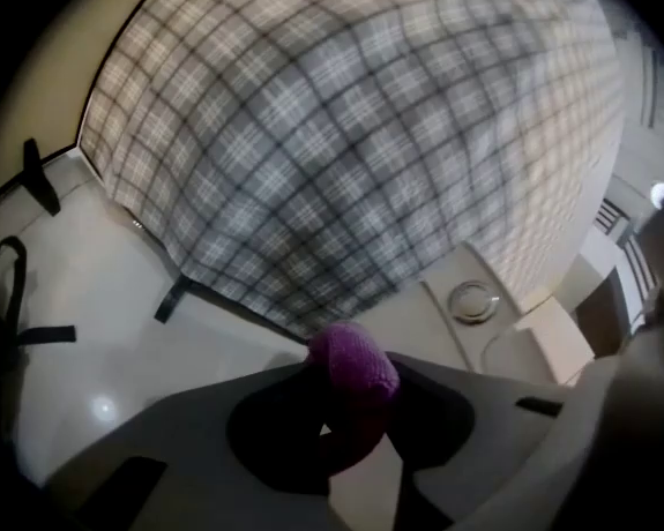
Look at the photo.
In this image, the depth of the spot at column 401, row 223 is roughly 11.5 in.
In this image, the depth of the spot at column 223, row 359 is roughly 12.9 in.
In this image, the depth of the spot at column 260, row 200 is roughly 9.9 in.
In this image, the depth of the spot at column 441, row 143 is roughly 8.2 in.
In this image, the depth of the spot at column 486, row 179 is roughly 9.4 in.
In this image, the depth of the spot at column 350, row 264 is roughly 13.5 in.
